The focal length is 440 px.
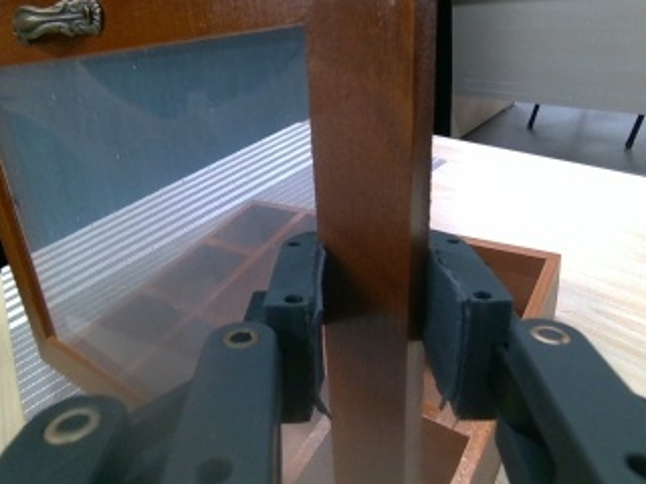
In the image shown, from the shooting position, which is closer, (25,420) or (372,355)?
(372,355)

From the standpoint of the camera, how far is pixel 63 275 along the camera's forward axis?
0.839 feet

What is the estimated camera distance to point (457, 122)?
194.3cm

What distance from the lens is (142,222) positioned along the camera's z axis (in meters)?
0.18

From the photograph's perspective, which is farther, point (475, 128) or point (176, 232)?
point (475, 128)

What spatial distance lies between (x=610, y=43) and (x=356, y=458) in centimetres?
159.4

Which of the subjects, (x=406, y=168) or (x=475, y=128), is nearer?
(x=406, y=168)

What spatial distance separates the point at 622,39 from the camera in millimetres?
1258

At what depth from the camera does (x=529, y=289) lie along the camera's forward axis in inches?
10.61

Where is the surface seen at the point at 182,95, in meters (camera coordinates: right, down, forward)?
(-0.038, -0.040, 0.121)

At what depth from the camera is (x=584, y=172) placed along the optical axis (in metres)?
0.41

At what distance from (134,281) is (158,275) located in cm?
2.3

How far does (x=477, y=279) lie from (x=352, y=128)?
3.5cm

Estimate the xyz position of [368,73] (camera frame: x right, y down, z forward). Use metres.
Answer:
(0.007, -0.027, 0.071)

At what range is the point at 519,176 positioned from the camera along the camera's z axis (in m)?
0.43

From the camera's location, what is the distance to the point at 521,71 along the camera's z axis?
1.56 m

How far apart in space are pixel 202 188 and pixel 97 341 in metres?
0.16

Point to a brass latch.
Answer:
[57, 19]
